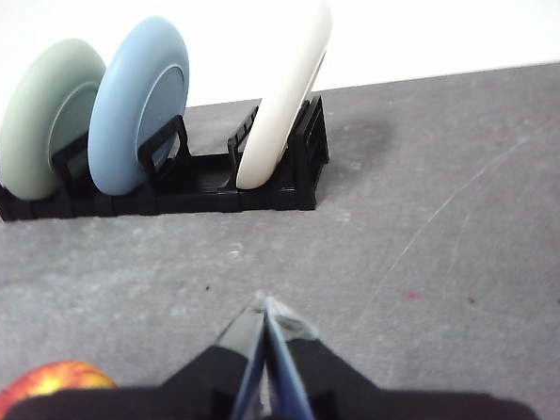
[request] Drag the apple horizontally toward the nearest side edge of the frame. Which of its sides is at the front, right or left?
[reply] left
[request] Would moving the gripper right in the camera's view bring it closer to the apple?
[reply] no
